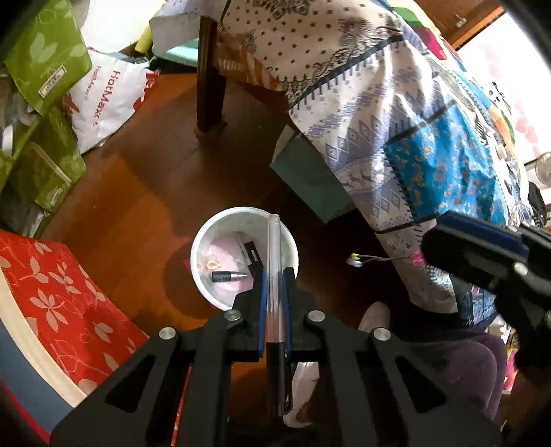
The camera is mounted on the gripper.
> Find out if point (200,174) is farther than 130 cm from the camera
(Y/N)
N
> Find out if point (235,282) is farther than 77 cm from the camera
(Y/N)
N
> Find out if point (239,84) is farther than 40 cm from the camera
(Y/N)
N
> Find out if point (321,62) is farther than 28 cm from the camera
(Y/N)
N
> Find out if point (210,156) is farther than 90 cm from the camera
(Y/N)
N
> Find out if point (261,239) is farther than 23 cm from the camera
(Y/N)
Y
